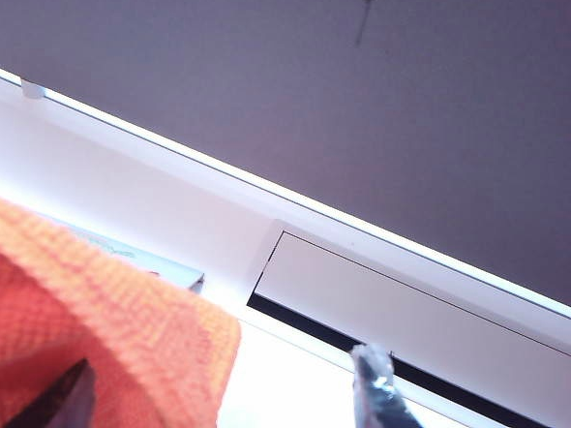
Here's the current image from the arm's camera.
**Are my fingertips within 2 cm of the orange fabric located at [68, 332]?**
Nope

